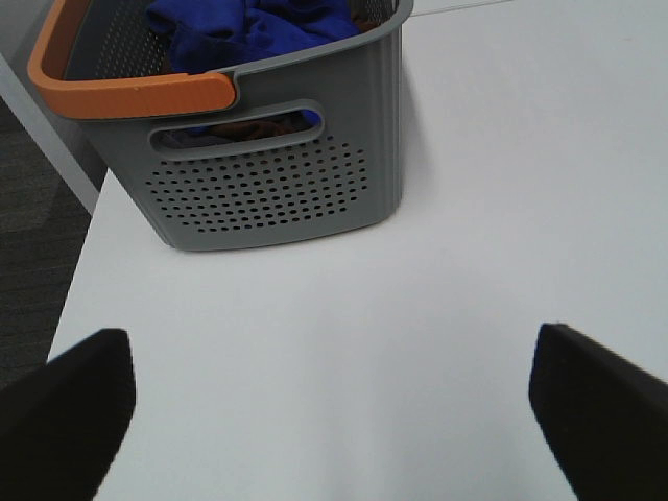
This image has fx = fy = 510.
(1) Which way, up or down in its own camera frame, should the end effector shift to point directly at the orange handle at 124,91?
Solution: up
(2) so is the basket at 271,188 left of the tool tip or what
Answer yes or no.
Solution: yes
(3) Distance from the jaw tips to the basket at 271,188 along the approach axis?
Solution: 0.290 meters
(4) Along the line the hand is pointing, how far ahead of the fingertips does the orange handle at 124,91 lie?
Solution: 0.227 meters
